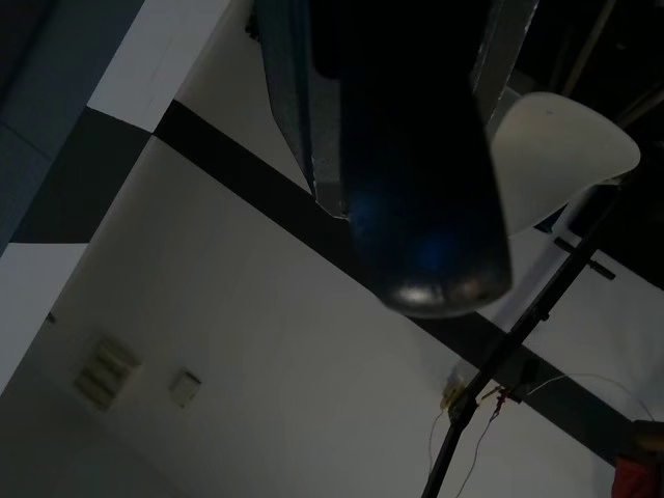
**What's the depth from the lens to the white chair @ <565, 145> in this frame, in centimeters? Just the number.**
88.5

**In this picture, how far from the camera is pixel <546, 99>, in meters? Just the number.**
0.851

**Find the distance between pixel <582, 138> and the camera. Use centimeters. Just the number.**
87.1

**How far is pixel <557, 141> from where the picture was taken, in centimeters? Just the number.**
88.4

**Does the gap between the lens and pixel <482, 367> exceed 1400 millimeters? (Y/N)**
N

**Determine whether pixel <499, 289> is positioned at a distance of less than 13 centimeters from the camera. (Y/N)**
Y

